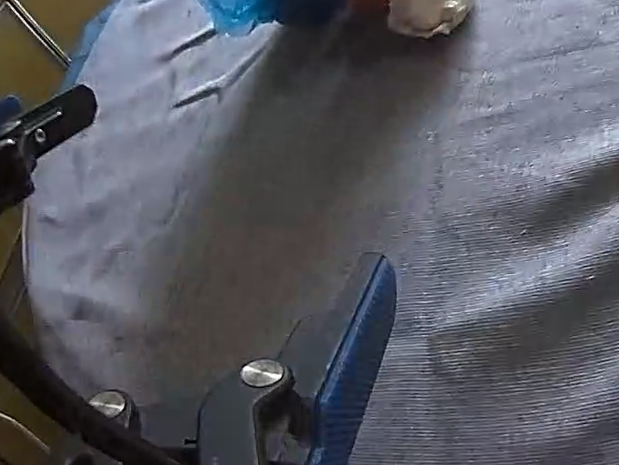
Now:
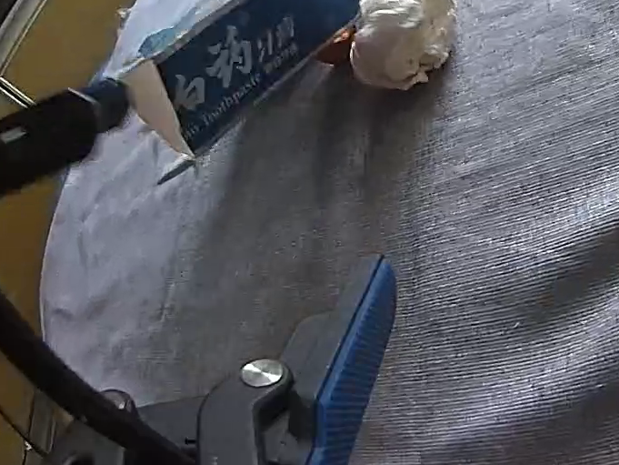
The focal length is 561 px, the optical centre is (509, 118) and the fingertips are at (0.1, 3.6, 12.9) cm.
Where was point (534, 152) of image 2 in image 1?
[547, 104]
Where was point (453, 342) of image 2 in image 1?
[467, 243]
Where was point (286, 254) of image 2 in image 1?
[304, 168]
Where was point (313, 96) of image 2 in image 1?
[340, 36]
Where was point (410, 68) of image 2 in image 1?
[433, 21]
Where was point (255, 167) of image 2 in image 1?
[278, 94]
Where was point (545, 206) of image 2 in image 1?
[554, 143]
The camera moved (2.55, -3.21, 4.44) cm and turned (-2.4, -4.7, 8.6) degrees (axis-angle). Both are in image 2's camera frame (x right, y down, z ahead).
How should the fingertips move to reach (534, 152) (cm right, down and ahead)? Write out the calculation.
Match in image 1: (547, 104)
Lens distortion: small
With the camera's turn undone = (547, 104) rotated by (2.4, 4.7, -8.6) degrees = (589, 71)
Parallax in y = 71 - 152 = -81 px
Pixels from centre = 71 - 118 = -47 px
Depth = (focal length * move down - pixels from centre * move ahead) / parallax = (561 * (-3.21) - (-47) * 4.44) / (-81) = (-1800.81 - (-208.68)) / (-81) = -1592.13 / (-81) = 19.7 cm
Right of the camera = (x - centre x) * depth / focal length = (534 - 509) * 19.7 / 561 = 0.9 cm
Down from the camera = (y - centre y) * depth / focal length = (152 - 118) * 19.7 / 561 = 1.2 cm
From the fingertips = (right, down, depth) - fingertips = (0.9, 1.2, 19.7) - (0.1, 3.6, 12.9) = (0.8, -2.4, 6.8) cm
Between the fingers? no
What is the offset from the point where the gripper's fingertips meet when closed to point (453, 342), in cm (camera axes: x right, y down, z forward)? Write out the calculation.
Match in image 1: (467, 243)
Lens distortion: too large to triangulate
Estimated depth ≈ 17.0 cm
Right of the camera ≈ -1.8 cm
Down from the camera ≈ 7.2 cm
From the fingertips = (right, down, depth) - fingertips = (-1.8, 7.2, 17.0) - (0.1, 3.6, 12.9) = (-1.9, 3.6, 4.1) cm
Between the fingers? no
